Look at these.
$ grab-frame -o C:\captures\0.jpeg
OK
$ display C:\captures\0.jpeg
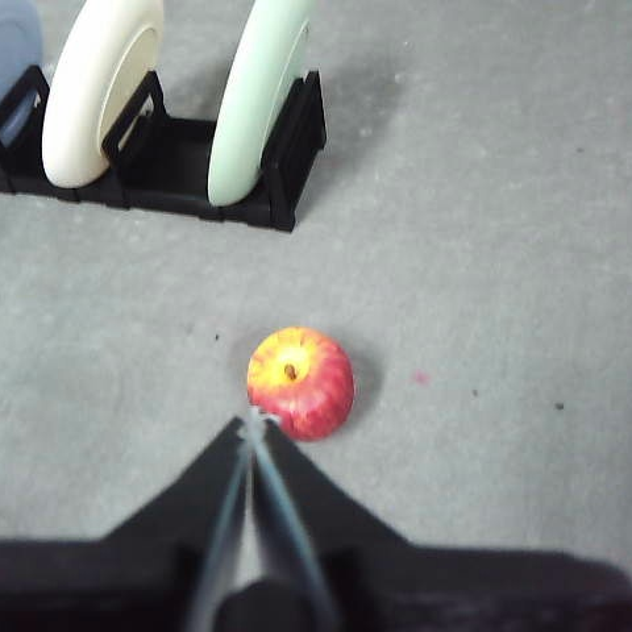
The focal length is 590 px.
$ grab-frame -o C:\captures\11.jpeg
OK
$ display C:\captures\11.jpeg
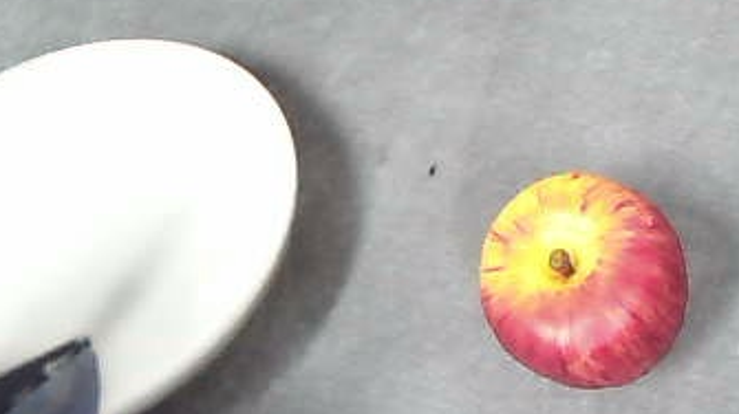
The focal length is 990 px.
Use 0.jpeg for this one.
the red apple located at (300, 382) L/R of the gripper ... right
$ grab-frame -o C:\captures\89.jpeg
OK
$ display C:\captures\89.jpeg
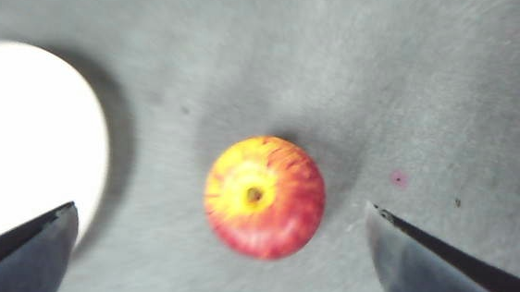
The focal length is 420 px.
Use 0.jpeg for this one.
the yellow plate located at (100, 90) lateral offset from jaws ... left by 11.7cm
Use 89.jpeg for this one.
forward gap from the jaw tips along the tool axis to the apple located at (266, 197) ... 8.8cm
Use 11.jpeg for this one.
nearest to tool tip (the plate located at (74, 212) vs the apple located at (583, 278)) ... the apple
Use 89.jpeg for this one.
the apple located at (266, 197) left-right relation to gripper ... right
